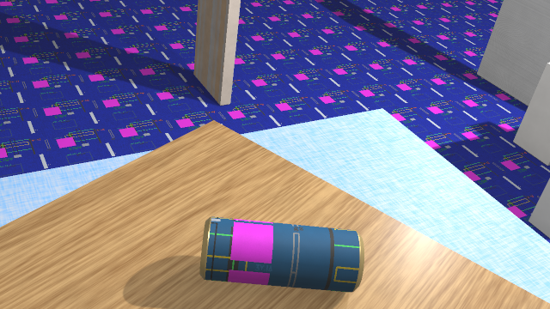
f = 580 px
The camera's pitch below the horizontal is 34°.
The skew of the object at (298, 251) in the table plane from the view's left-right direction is 0°.
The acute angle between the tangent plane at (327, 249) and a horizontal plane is 29°.
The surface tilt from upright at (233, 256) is 33°.
